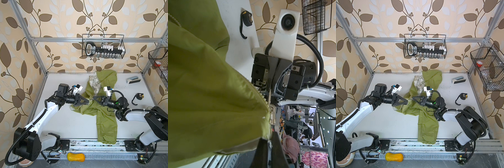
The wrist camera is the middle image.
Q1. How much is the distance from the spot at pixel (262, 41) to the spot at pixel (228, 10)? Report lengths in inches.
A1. roughly 13.9 inches

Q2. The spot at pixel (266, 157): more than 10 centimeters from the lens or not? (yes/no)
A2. no

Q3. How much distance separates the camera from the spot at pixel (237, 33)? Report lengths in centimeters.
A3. About 46.9 centimeters.

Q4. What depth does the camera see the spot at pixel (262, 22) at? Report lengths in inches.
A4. I'd say 26.5 inches.

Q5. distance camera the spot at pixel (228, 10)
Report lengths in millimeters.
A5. It's roughly 427 millimeters from the lens.

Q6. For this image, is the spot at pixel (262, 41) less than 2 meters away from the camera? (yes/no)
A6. yes

